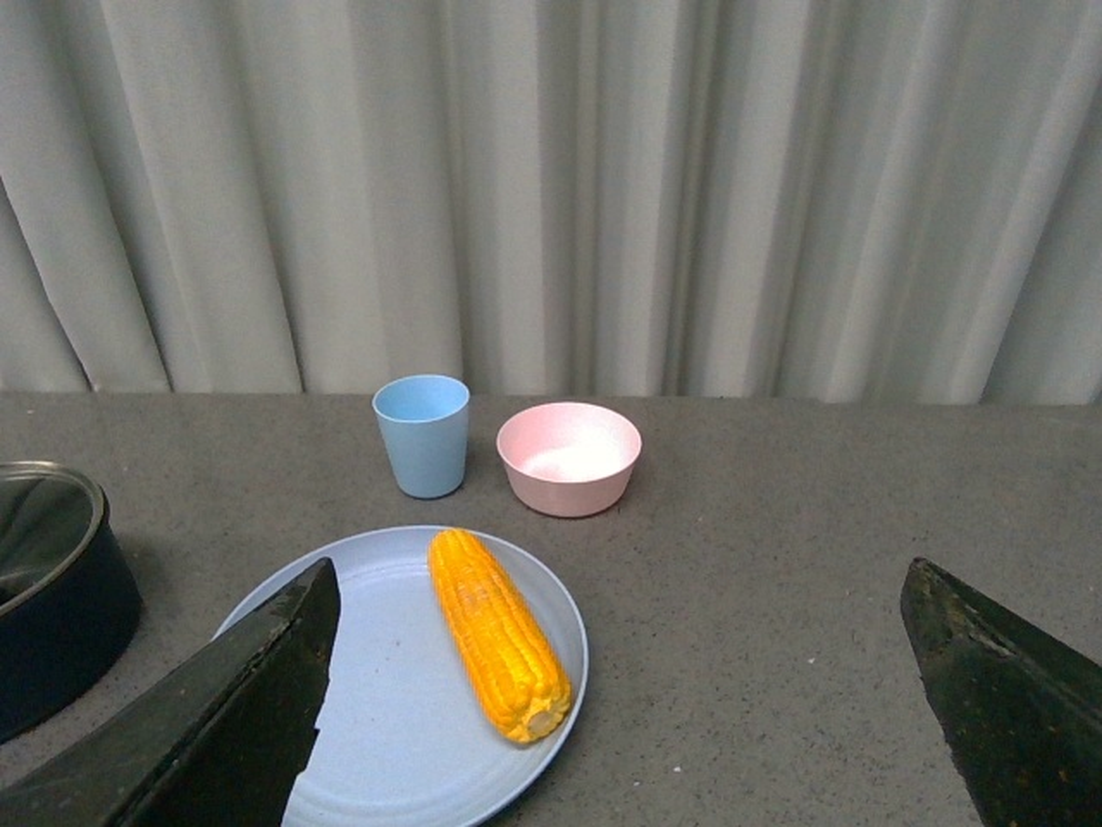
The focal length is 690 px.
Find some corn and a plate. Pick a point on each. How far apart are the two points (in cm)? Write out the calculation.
Corn: pixel (496, 634), depth ≈ 38.4 cm
Plate: pixel (372, 691), depth ≈ 40.6 cm
Difference across the image ≈ 8.6 cm
Depth difference = 40.6 - 38.4 = 2.2 cm
Straight-line distance = √(difference across the image² + depth difference²) = √(8.6² + 2.2²) = 8.9 cm
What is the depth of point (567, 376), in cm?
75.2
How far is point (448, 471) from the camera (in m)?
0.57
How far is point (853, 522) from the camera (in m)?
0.55
